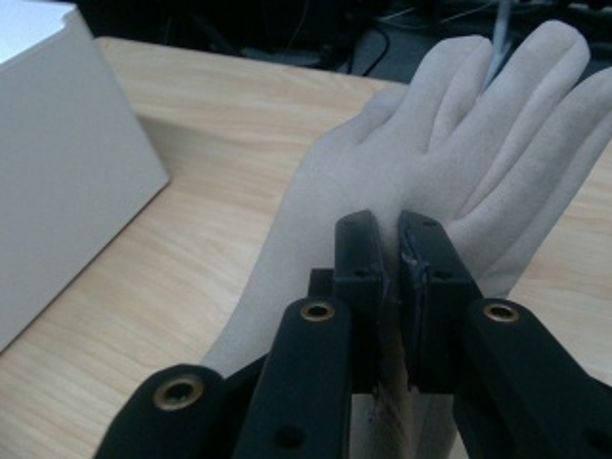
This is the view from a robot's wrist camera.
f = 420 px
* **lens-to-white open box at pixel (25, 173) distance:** 27.2 cm.
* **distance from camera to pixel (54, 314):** 30.5 cm.
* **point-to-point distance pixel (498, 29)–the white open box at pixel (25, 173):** 159.4 cm.
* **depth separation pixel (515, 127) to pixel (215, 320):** 15.6 cm.
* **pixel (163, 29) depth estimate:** 142.8 cm.
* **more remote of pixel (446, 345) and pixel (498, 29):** Pixel (498, 29).
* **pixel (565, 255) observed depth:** 26.8 cm.
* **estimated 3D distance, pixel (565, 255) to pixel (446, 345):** 24.2 cm.
